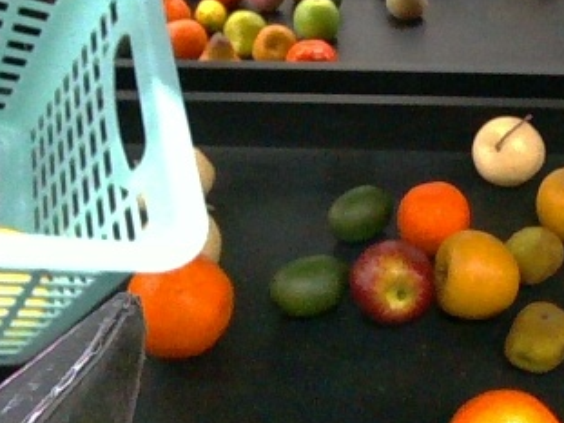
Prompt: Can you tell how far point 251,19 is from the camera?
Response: 130.0 centimetres

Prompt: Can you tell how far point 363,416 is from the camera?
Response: 62.7 centimetres

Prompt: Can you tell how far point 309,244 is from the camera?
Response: 83.3 centimetres

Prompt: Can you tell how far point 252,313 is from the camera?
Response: 74.7 centimetres

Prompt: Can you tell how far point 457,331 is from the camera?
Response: 69.4 centimetres

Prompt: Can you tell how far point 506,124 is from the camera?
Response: 88.0 centimetres

